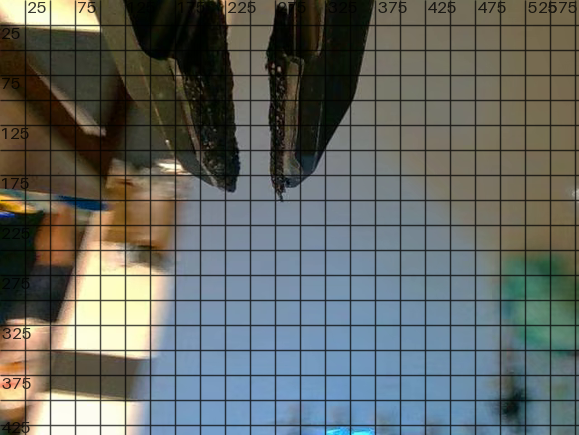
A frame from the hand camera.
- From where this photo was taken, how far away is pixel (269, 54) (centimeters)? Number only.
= 7.2
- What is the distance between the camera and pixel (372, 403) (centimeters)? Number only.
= 37.3
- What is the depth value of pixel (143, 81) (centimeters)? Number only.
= 7.1
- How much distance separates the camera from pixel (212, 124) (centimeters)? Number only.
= 8.1
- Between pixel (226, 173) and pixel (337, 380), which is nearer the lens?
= pixel (226, 173)
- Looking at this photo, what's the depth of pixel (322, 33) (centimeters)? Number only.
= 6.3
